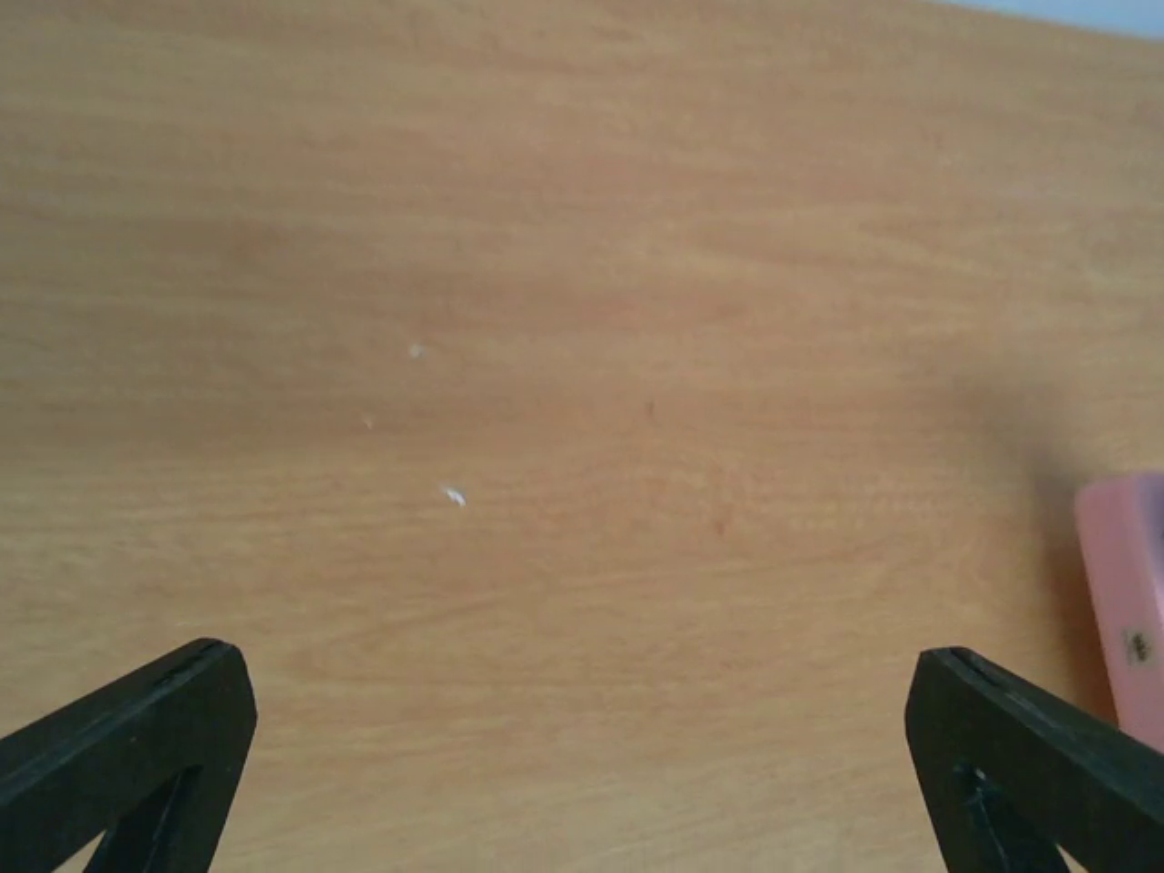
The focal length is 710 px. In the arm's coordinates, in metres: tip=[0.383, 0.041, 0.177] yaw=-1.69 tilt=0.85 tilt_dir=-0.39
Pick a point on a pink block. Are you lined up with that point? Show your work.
Pink block: at (1117, 510)
Spot straight below the gripper: (444, 689)
Offset right in the image ≈ 0.272 m
Offset up in the image ≈ 0.074 m
Image right, in the arm's axes = (cos(yaw), sin(yaw)) = (cos(-1.69), sin(-1.69)) = (-0.119, -0.993)
Image up, in the arm's axes = (-sin(yaw), cos(yaw)) = (0.993, -0.119)
Move = offset right · image right + offset up · image up = 0.272 · (-0.119, -0.993) + 0.074 · (0.993, -0.119) = (0.041, -0.279) m
New position = tip + move = (0.383, 0.041) + (0.041, -0.279) = (0.424, -0.238) m
Length of the move = √(0.041² + (-0.279)²) = 0.282 m
Lined up (within 0.02 m)? 0.282 ≥ 0.02, so no
